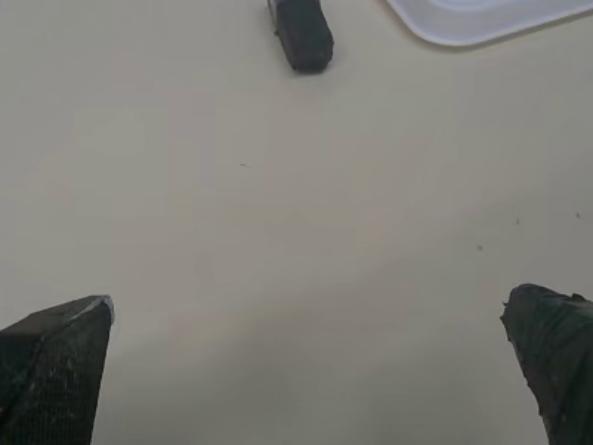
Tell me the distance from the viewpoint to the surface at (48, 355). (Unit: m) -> 0.071 metres
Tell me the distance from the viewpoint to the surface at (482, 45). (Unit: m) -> 0.228 metres
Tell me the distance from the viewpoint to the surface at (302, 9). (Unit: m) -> 0.218 metres
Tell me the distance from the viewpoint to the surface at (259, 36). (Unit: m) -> 0.229 metres
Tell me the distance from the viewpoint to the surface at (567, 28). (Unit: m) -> 0.235 metres
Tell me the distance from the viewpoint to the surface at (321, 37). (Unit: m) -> 0.213 metres
